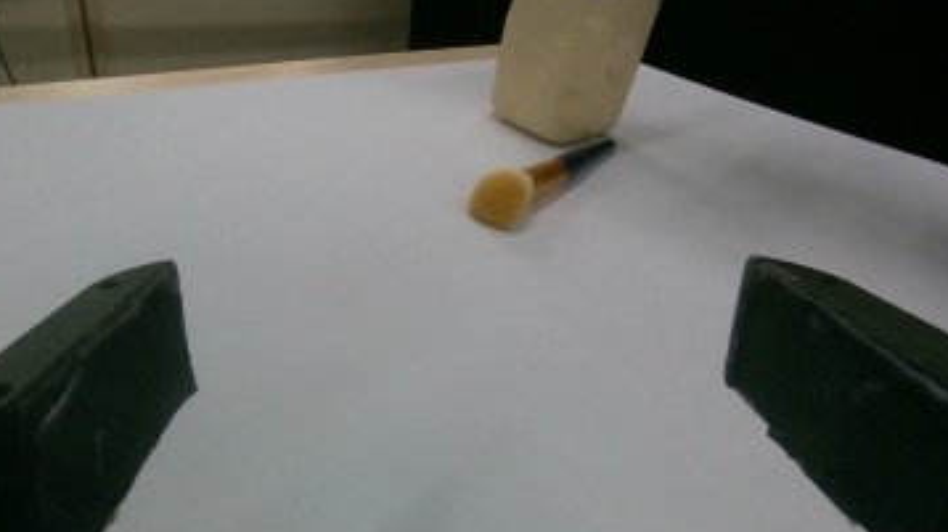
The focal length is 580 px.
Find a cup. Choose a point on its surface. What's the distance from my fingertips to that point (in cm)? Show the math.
Where the fingertips would meet: at (449, 282), depth ~ 11.4 cm
Cup: at (573, 51), depth ~ 37.6 cm
Forward = object depth - fingertip depth = 37.6 - 11.4 = 26.2 cm
Right of the fingertips ~ 10.4 cm
Down from the fingertips ~ -13.4 cm
Distance = sqrt(forward**2 + right**2 + down**2) = sqrt(26.2**2 + 10.4**2 + (-13.4)**2) = 31.2 cm
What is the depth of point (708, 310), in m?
0.268
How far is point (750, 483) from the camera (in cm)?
18.9
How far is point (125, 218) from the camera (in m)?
0.269
